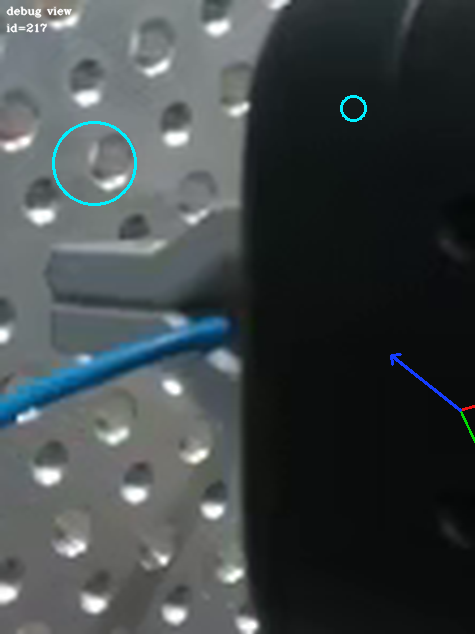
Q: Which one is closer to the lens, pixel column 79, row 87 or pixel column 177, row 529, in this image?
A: Pixel column 79, row 87.
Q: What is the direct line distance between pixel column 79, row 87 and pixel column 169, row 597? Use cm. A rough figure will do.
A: Approximately 10 cm.
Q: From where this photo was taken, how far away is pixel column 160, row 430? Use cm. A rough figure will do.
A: Approximately 23 cm.
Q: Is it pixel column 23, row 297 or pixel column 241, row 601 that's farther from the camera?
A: Pixel column 241, row 601.
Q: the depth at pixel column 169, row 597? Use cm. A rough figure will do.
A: Approximately 24 cm.
